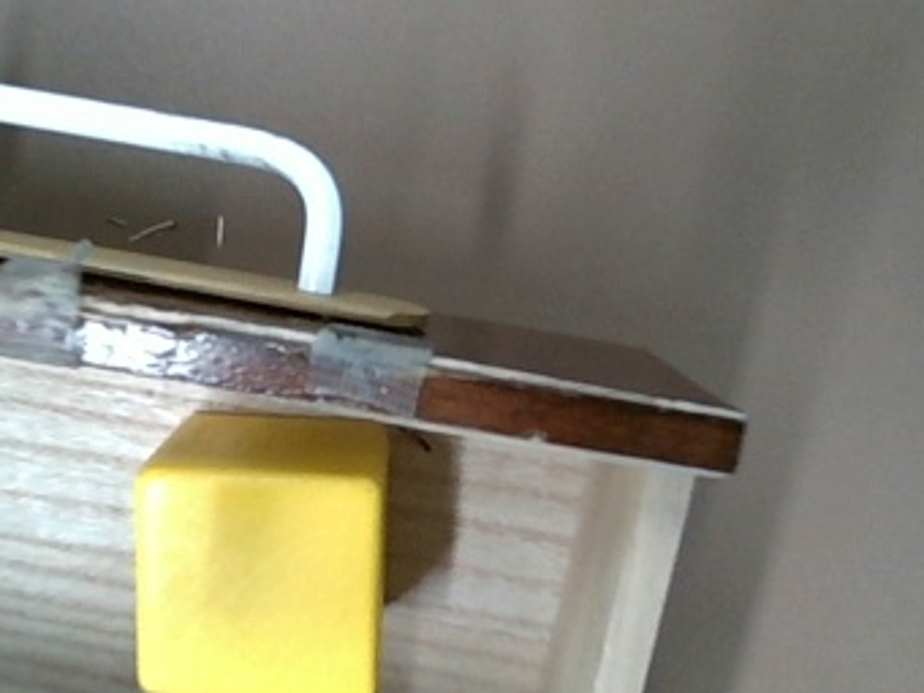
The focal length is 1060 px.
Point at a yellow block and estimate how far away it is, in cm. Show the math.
Position in the image: (262, 555)
Endpoints: (135, 553), (384, 565)
Span in the image = √((384 − 135)² + (565 − 553)²) = 249 px
Real span ≈ 5.1 cm
Distance = focal length × real span / span in the image = 1060 × 5.1 / 249 = 21.7 cm
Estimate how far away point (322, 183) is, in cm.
21.0
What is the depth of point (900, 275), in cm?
35.5
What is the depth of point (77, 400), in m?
0.255
